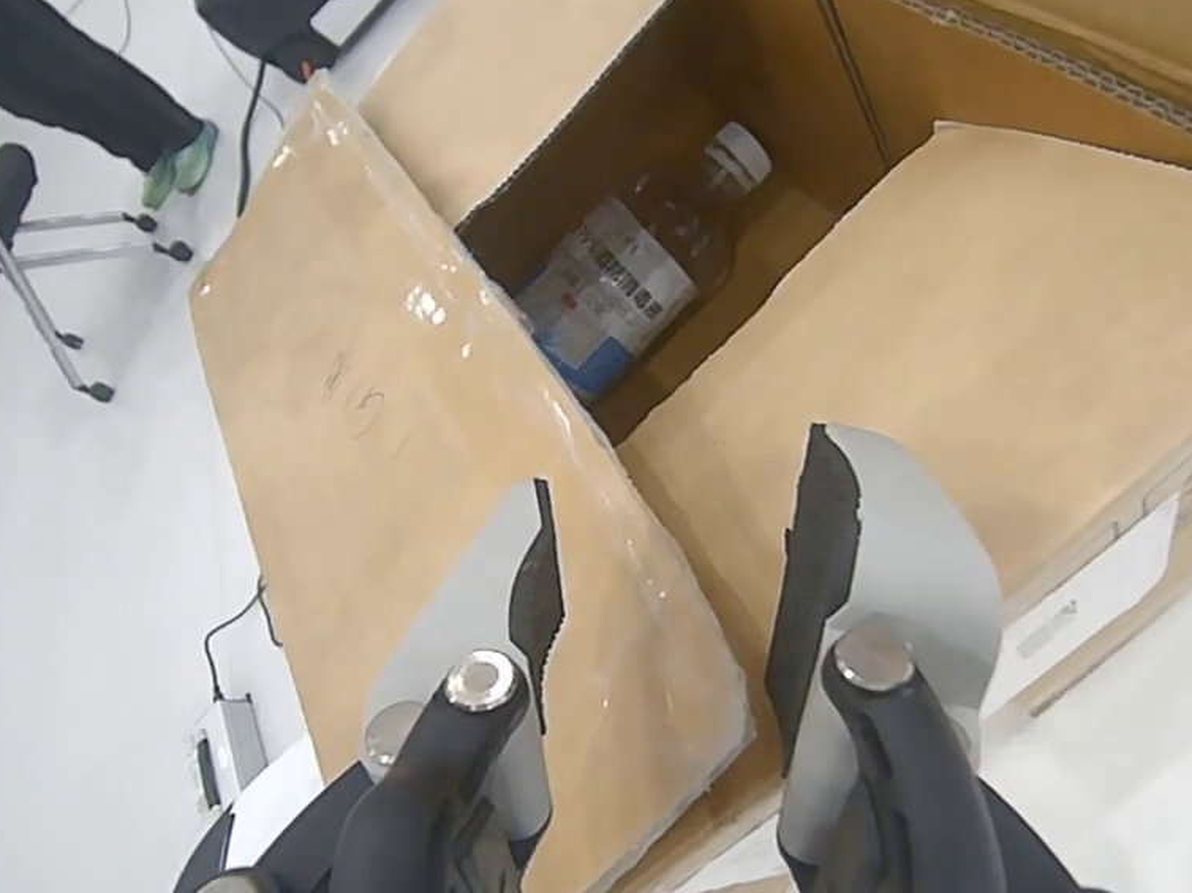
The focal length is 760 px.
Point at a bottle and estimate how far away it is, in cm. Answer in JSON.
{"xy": [653, 250], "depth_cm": 33.8}
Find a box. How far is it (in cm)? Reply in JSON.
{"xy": [1102, 24], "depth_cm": 13.5}
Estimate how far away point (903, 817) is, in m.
0.07
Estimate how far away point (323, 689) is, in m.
0.20
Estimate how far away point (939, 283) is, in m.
0.17
